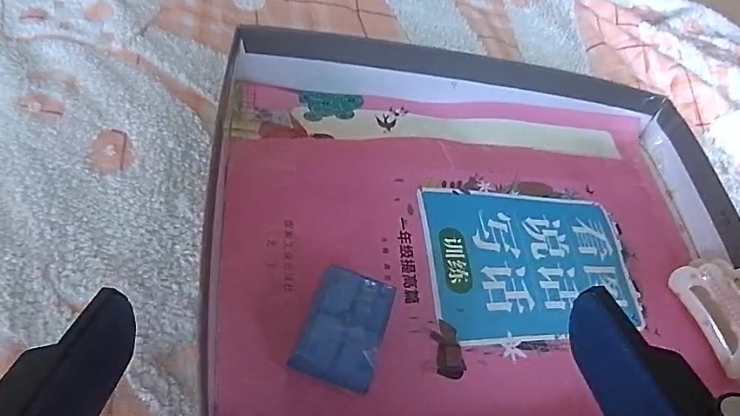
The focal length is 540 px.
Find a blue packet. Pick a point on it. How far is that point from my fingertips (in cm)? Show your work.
Where the fingertips would meet: pixel (347, 288), depth ~ 13.1 cm
Blue packet: pixel (343, 330), depth ~ 18.8 cm
Ahead = object depth - fingertip depth = 18.8 - 13.1 = 5.7 cm
Right of the fingertips ~ -0.1 cm
Down from the fingertips ~ 3.1 cm
Total distance = sqrt(ahead**2 + right**2 + down**2) = sqrt(5.7**2 + (-0.1)**2 + 3.1**2) = 6.5 cm
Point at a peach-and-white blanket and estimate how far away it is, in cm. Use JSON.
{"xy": [2, 82], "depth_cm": 25.9}
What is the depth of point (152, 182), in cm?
24.4
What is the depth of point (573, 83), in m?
0.329
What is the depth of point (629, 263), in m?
0.273
